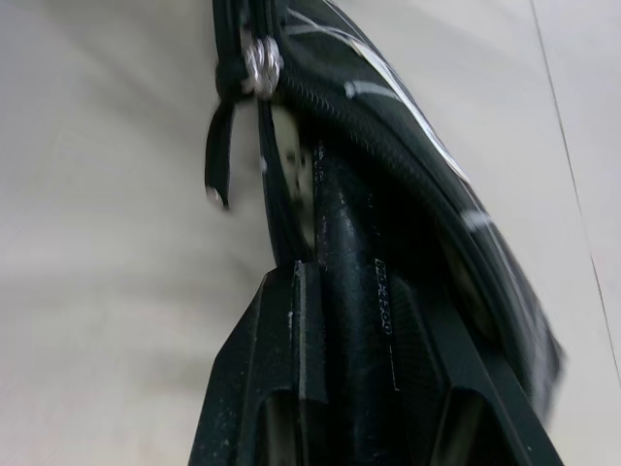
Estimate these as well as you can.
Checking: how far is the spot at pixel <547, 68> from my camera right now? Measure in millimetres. About 292 mm from the camera.
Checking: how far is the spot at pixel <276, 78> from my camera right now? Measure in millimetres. About 86 mm from the camera.
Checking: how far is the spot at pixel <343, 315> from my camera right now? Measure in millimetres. About 73 mm from the camera.
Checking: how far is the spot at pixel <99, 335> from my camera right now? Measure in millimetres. About 132 mm from the camera.
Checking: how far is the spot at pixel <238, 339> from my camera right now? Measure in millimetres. About 67 mm from the camera.
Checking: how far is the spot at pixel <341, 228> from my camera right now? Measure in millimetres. About 81 mm from the camera.
